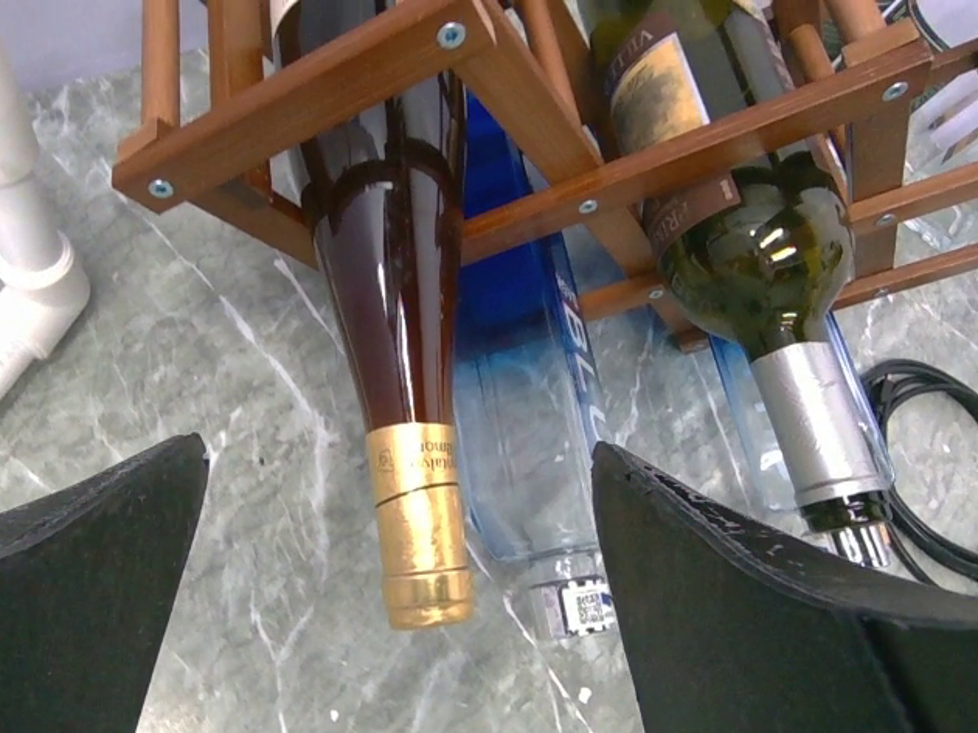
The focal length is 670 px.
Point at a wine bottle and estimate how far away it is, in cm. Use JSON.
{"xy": [378, 170], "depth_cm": 23.3}
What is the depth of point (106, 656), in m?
0.105
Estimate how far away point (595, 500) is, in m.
0.146
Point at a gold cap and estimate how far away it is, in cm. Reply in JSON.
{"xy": [413, 466], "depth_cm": 21.2}
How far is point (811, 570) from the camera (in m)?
0.079
